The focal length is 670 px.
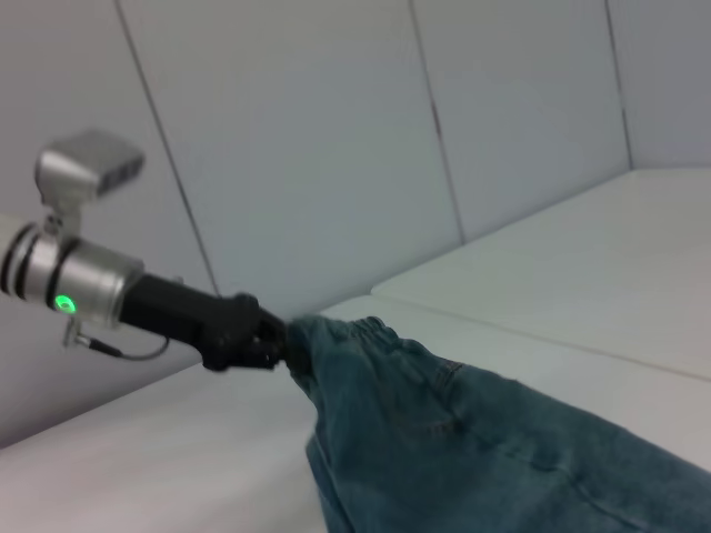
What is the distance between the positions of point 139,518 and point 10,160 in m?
0.389

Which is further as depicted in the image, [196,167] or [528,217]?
[528,217]

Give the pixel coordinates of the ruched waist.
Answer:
(356, 334)

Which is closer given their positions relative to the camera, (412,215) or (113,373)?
(113,373)

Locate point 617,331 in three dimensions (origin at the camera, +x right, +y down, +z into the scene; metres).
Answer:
(0.226, 0.056, 0.602)

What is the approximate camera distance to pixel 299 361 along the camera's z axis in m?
0.499

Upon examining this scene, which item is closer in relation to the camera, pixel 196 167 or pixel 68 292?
pixel 68 292

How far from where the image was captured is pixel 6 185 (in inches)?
27.04

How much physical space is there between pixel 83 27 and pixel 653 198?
2.502ft

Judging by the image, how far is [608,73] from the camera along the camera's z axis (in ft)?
3.470

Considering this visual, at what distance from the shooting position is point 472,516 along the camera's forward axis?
40.2 cm

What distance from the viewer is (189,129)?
30.00 inches

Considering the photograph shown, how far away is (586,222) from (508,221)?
11.9cm

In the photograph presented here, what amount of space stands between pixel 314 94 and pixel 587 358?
1.508 feet

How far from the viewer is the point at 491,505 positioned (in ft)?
1.328

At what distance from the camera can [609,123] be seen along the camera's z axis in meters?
1.079

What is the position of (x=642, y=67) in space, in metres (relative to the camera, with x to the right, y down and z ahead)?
(0.430, -0.310, 1.045)

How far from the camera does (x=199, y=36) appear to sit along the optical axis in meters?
0.751
